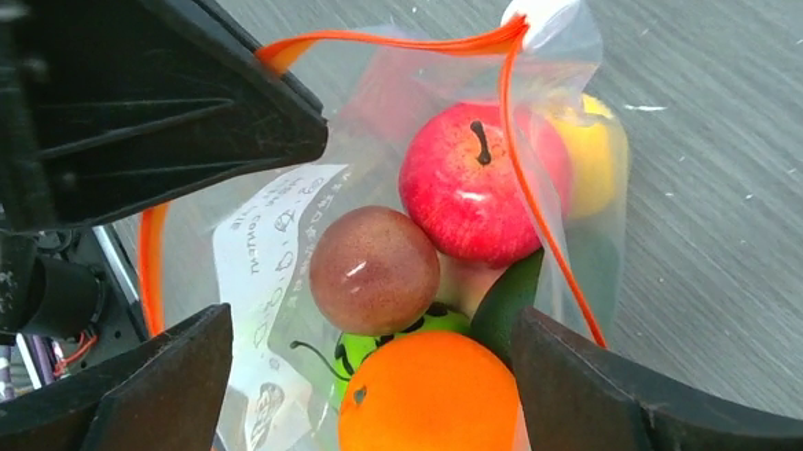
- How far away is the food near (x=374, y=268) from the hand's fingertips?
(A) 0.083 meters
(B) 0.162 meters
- A
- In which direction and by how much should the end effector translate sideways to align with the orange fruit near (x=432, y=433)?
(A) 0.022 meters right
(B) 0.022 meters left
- A
